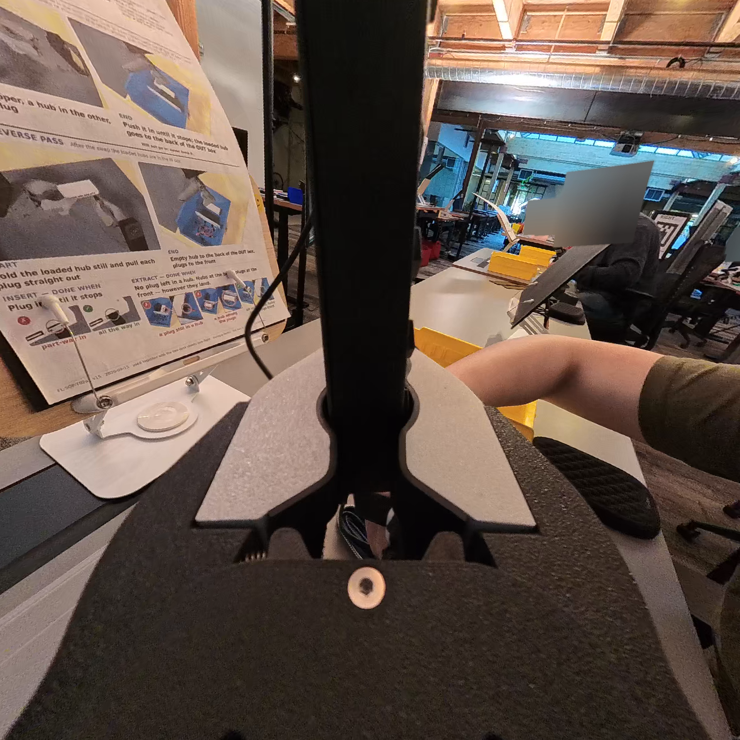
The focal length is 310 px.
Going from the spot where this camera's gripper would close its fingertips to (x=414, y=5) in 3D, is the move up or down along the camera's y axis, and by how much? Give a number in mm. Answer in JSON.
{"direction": "up", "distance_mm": 49}

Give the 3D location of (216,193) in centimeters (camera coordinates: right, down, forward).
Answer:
(-18.3, -20.9, 36.8)

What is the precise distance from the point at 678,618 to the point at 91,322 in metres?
0.662

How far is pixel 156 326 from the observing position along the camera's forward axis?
317 millimetres

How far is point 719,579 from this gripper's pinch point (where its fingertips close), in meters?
1.129

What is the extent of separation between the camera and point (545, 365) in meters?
0.390

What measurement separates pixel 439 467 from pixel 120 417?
508 millimetres

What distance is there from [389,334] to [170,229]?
0.356 m

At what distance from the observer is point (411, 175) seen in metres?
0.061

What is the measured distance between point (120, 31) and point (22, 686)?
56.3 cm

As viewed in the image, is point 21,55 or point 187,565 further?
point 21,55

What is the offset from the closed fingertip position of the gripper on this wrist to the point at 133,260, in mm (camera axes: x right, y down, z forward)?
(-227, -97, 156)

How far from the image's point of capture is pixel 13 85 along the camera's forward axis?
0.232 metres

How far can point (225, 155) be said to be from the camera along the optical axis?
379 millimetres

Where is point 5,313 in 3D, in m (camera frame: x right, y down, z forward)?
(-0.270, -0.042, 0.230)

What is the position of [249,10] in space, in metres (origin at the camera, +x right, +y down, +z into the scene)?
(-1.592, -4.770, 4.116)

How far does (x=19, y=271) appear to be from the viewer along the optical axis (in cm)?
23.6

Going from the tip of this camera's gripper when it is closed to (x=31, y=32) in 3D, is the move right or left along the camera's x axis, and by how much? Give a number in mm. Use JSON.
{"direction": "left", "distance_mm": 268}

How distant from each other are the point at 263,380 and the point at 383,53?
1.851 ft

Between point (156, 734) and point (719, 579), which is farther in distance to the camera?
point (719, 579)

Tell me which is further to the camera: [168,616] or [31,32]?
[31,32]

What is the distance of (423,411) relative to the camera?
91 mm

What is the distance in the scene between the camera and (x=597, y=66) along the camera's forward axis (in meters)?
4.216

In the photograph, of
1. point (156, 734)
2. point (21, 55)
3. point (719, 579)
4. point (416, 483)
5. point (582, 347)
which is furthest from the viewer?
point (719, 579)

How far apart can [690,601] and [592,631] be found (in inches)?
27.08

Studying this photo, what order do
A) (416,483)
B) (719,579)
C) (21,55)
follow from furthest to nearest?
(719,579)
(21,55)
(416,483)

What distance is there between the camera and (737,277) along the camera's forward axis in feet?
12.402
